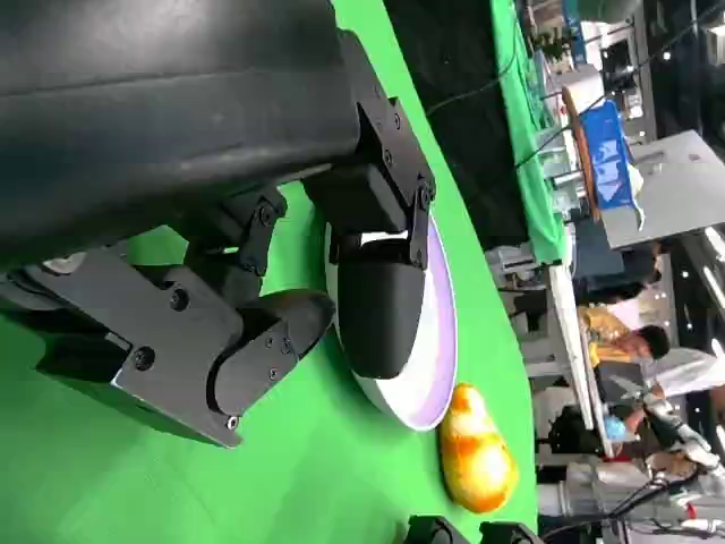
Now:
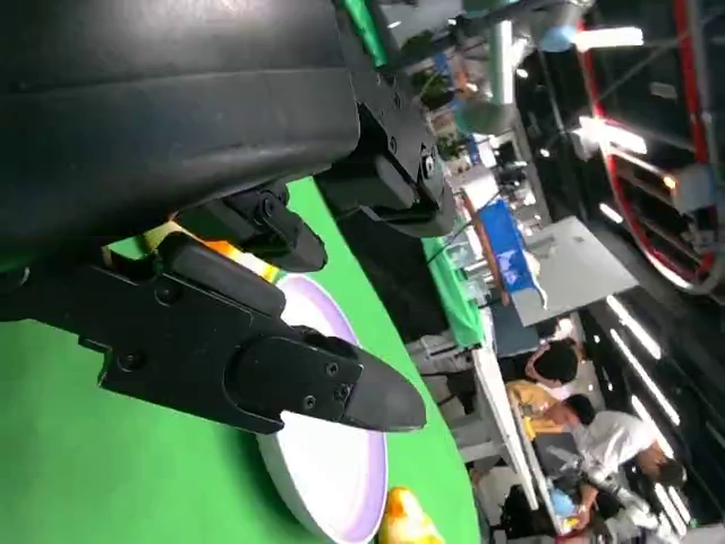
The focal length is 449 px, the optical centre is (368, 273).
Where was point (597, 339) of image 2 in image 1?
[685, 274]
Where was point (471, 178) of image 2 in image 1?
[573, 80]
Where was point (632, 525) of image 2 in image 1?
[688, 459]
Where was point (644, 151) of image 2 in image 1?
out of view
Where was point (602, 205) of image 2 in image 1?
[723, 125]
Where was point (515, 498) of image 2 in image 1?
[568, 417]
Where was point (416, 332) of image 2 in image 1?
[493, 241]
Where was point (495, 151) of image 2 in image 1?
[604, 52]
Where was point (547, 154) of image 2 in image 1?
[668, 57]
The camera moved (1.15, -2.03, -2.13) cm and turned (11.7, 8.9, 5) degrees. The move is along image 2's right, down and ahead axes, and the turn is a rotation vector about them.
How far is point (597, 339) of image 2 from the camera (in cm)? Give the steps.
Same point in image 1: (685, 274)
Lens distortion: small
Corrected for the turn = (685, 274) rotated by (-11.7, -8.9, -5) degrees = (597, 340)
Shift in y = 340 − 339 = 1 px, too small to triangulate
Depth ≈ 571.1 cm
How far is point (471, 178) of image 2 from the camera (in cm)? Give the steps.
Same point in image 1: (573, 80)
Lens distortion: small
Corrected for the turn = (573, 80) rotated by (-11.7, -8.9, -5) degrees = (472, 176)
Shift in y = 176 − 178 = -2 px, too small to triangulate
Depth ≈ 227.9 cm
